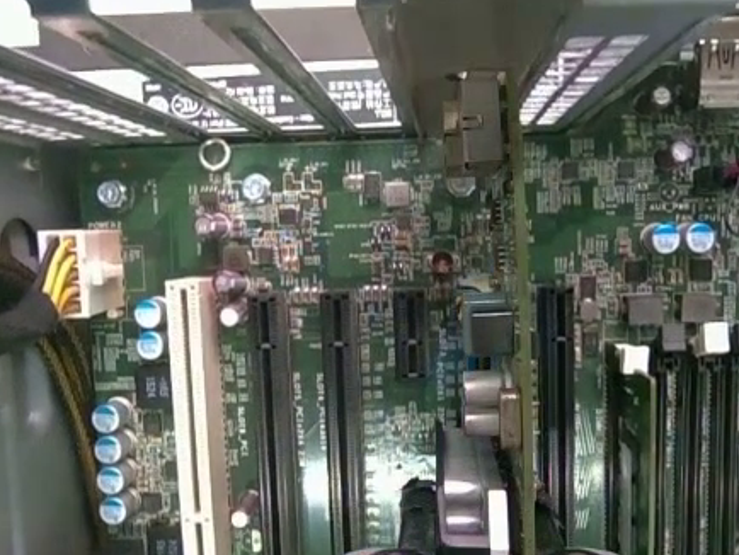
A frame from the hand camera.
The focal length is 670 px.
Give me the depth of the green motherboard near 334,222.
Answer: ~19.4 cm.
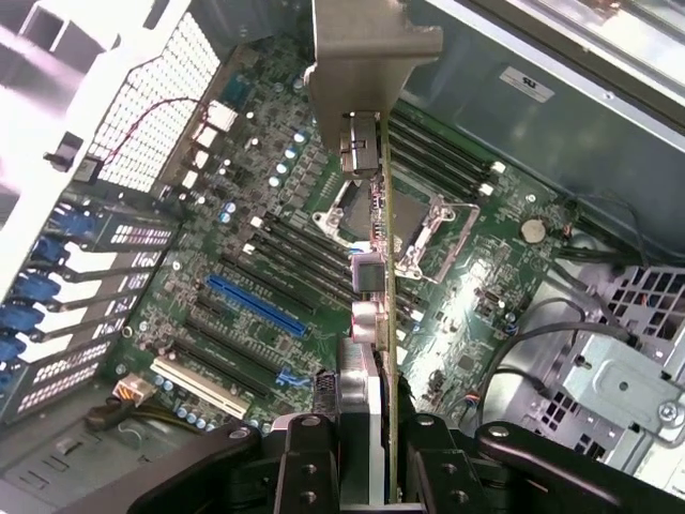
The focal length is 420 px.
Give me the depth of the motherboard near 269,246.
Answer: ~34.4 cm.
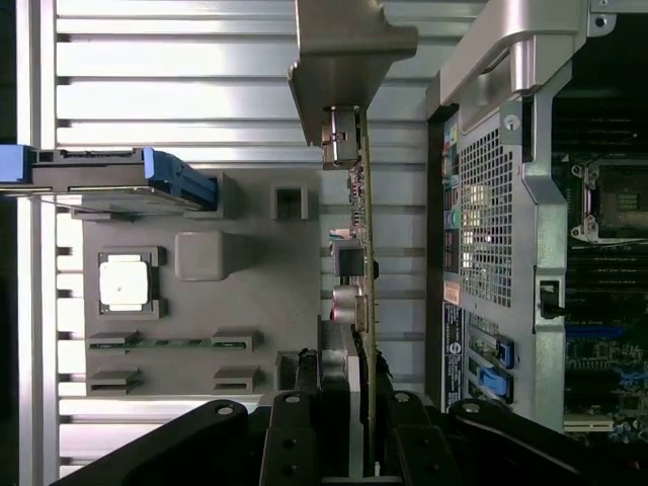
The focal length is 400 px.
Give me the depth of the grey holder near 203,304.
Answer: ~36.6 cm.
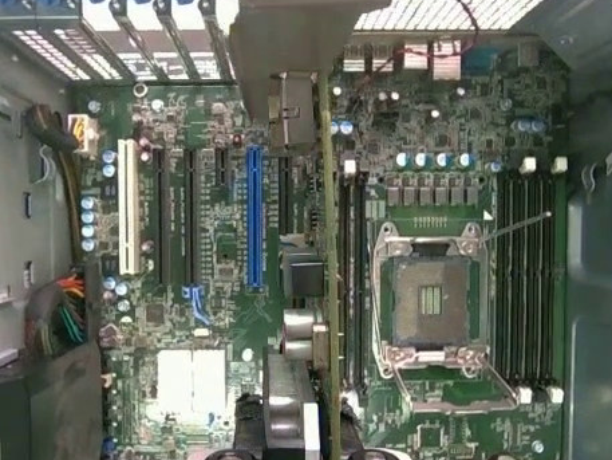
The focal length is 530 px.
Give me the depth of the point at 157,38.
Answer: ~26.9 cm.
